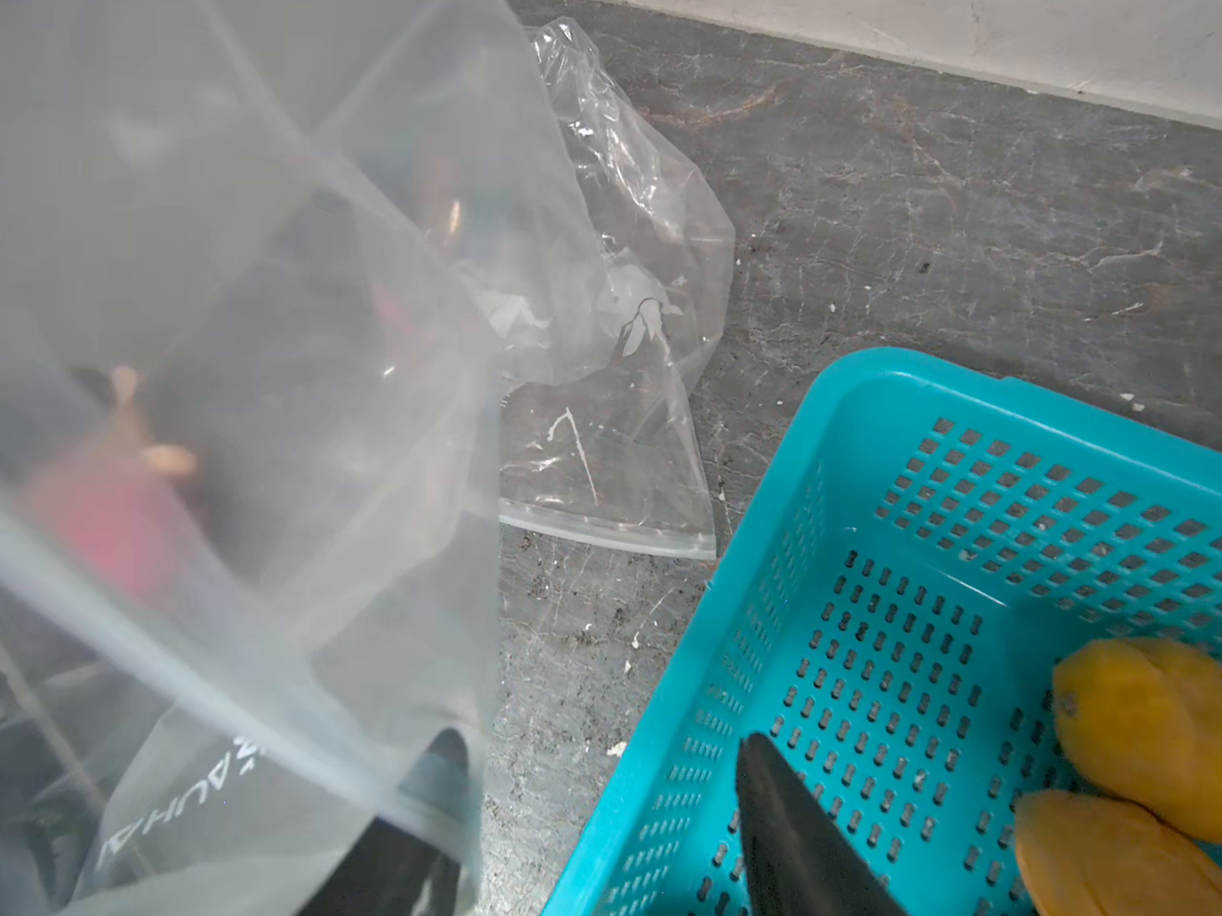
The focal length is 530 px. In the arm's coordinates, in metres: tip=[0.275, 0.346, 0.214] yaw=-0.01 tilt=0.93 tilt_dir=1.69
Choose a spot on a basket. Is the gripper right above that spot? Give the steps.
Basket: pixel (971, 525)
Spot straight below the gripper: (661, 743)
Offset right in the image ≈ 0.141 m
Offset up in the image ≈ 0.084 m
Image right, in the arm's axes = (cos(yaw), sin(yaw)) = (cos(-0.01), sin(-0.01)) = (1.000, -0.010)
Image up, in the arm's axes = (-sin(yaw), cos(yaw)) = (0.010, 1.000)
Move = offset right · image right + offset up · image up = 0.141 · (1.000, -0.010) + 0.084 · (0.010, 1.000) = (0.142, 0.083) m
New position = tip + move = (0.275, 0.346) + (0.142, 0.083) = (0.417, 0.429) m
Length of the move = √(0.142² + 0.083²) = 0.164 m
Lined up (within 0.02 m)? 0.164 ≥ 0.02, so no
